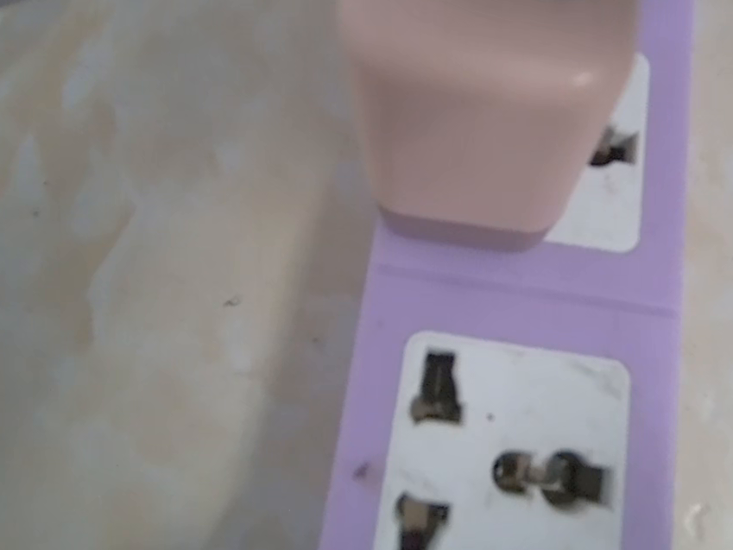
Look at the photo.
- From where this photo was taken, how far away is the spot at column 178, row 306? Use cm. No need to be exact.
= 12
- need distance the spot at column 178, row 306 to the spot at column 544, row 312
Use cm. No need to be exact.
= 7
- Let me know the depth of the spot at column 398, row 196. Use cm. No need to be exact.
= 7
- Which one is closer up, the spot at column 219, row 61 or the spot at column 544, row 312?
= spot at column 544, row 312
